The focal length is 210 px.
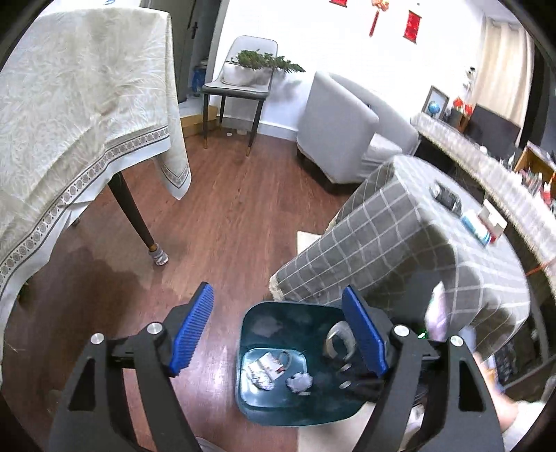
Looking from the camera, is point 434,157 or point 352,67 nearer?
point 352,67

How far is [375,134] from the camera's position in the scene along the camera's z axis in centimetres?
127.1

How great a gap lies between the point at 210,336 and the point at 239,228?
1.483 feet

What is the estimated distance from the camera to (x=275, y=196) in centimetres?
108.5

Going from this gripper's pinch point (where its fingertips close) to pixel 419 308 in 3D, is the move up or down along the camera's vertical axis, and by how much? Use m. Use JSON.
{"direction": "down", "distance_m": 0.023}

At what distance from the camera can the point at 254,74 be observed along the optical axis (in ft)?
3.700

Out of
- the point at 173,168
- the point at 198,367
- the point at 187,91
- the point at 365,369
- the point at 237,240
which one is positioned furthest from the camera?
the point at 187,91

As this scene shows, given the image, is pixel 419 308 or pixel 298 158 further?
pixel 298 158

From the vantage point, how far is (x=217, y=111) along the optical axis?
149.1 cm

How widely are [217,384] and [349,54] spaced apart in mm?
2016

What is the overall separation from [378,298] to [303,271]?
0.562 feet

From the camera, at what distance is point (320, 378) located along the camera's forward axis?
0.444m

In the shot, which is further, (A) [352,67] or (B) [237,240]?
(A) [352,67]

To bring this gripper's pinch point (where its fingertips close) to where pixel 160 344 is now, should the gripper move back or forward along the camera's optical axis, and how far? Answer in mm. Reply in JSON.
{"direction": "back", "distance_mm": 60}

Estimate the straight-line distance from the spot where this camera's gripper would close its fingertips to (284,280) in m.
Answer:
0.384

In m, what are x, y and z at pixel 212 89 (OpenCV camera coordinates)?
(-0.381, -0.843, 1.030)

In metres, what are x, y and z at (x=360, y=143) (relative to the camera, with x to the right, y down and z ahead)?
(0.413, -0.426, 0.930)

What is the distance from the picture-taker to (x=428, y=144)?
51.73 inches

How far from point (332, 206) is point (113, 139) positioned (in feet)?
3.485

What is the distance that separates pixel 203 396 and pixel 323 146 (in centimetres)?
124.9

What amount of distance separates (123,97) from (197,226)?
648mm

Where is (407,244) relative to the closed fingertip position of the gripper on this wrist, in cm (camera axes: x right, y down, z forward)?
(19.3, -1.5, 14.0)

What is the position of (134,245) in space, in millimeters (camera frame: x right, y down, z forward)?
(-537, 55, 680)

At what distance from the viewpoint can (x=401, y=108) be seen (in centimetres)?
138.1

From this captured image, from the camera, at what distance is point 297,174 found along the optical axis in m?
1.299

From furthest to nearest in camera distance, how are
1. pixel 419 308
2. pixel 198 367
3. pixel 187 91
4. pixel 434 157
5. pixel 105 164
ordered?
pixel 187 91
pixel 434 157
pixel 198 367
pixel 105 164
pixel 419 308

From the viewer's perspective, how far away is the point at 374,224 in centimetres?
32.8
